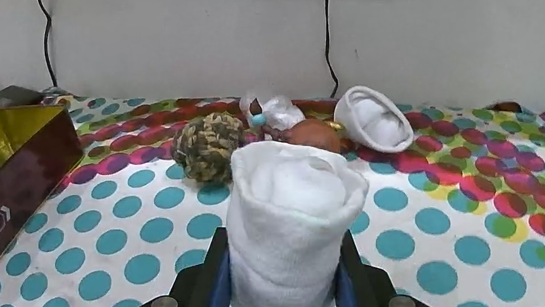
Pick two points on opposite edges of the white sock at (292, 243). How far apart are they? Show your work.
Actual size ≈ 3.3 cm
Endpoints: (226, 225), (339, 256)
Size in pixels = sqrt((339 - 226)^2 + (256 - 225)^2) = 117 px
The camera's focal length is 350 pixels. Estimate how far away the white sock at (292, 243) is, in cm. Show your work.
Depth = focal length * actual size / size in pixels = 350 * 3.3 / 117 = 9.9 cm
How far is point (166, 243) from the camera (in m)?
0.217
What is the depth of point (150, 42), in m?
0.373
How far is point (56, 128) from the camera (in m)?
0.272
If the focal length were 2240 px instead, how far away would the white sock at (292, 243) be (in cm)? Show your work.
Depth = focal length * actual size / size in pixels = 2240 * 3.3 / 117 = 63.2 cm
